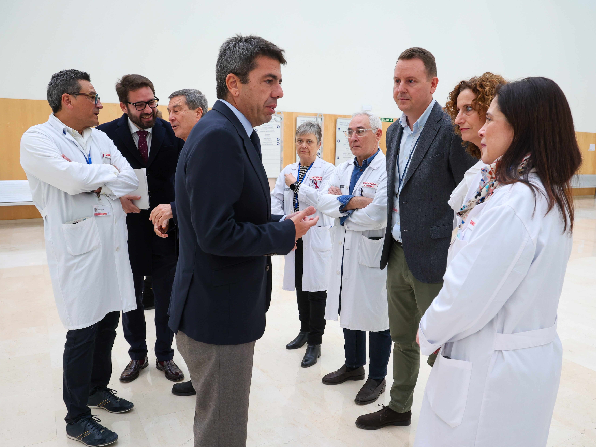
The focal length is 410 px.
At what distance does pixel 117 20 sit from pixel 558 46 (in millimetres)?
13741

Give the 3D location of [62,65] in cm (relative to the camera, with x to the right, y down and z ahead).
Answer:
(-446, -300, 783)

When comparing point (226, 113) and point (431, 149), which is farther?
point (431, 149)

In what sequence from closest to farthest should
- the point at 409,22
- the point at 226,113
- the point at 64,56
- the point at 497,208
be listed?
the point at 497,208 → the point at 226,113 → the point at 64,56 → the point at 409,22

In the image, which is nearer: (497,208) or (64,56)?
(497,208)

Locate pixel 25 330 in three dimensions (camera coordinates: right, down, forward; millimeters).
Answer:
(-2382, 938, 3622)

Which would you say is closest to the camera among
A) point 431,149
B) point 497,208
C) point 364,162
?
point 497,208

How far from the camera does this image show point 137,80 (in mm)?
2777

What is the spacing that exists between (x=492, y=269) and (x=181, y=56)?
892cm

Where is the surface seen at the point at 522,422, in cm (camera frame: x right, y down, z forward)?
(67, 59, 120)

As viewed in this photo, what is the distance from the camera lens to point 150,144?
292cm

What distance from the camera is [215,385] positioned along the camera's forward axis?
149 centimetres

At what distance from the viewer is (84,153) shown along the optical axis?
236 cm

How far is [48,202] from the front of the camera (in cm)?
219

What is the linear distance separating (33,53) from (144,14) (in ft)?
7.14

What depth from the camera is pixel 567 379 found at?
9.54 feet

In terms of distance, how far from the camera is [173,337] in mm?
3271

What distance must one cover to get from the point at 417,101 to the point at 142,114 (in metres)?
1.82

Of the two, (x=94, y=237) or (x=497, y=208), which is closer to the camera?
(x=497, y=208)

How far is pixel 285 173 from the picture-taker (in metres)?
3.72

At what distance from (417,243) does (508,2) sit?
1351 centimetres

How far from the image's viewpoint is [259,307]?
61.5 inches

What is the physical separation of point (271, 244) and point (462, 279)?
0.62 metres
